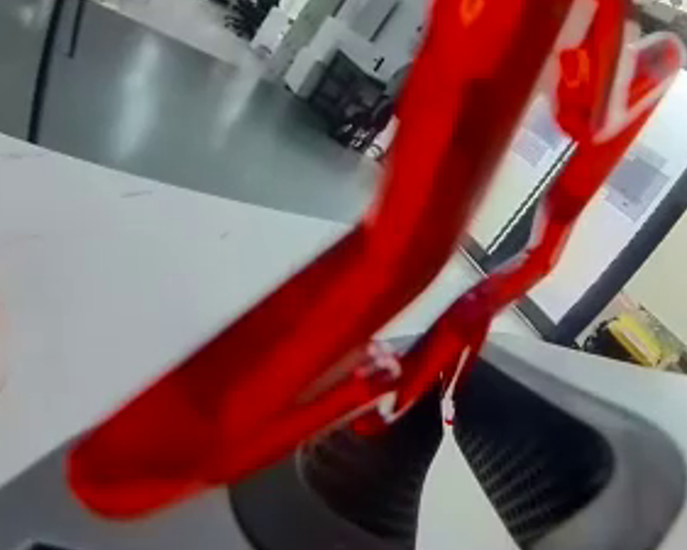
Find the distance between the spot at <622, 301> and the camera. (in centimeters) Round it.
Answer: 230
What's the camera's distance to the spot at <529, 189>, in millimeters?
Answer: 2762
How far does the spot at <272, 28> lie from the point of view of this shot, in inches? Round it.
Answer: 191
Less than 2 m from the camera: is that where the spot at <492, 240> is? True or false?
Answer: false
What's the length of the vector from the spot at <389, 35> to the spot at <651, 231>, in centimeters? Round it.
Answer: 341
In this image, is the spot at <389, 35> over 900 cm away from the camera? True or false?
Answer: false
